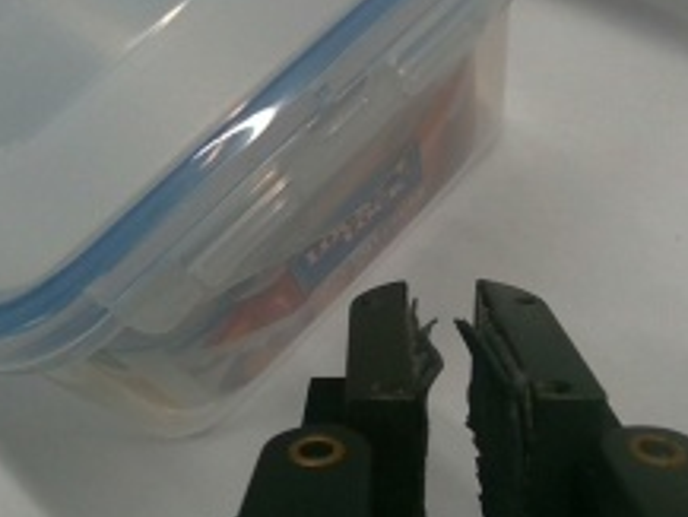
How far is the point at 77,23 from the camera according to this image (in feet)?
0.717

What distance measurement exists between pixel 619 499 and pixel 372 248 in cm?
9.9

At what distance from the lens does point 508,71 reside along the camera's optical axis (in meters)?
0.180

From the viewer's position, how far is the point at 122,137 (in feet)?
0.640

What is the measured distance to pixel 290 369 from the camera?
0.152m

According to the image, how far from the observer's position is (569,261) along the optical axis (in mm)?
151

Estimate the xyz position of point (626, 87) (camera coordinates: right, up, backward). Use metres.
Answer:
(0.070, 0.042, -0.170)

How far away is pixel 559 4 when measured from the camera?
18.7 centimetres

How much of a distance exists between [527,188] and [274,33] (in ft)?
0.292

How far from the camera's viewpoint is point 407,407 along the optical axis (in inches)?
3.03

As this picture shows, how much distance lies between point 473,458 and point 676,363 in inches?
1.79

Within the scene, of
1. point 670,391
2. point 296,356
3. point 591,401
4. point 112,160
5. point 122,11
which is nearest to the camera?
point 591,401

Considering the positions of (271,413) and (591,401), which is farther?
(271,413)

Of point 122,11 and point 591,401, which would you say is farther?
point 122,11

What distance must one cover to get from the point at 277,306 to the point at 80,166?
0.270ft

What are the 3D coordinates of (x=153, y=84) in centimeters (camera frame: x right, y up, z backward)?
(-5.4, 4.9, -20.2)

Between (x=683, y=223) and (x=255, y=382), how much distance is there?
3.98 inches

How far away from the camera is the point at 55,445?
154 mm

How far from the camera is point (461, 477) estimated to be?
0.133m

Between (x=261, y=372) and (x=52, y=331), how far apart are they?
68mm

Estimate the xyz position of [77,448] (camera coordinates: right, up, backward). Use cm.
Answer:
(-5.8, -4.2, -15.3)

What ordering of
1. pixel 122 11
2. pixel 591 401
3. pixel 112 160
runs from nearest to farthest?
pixel 591 401 → pixel 112 160 → pixel 122 11

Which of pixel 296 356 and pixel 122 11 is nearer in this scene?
pixel 296 356
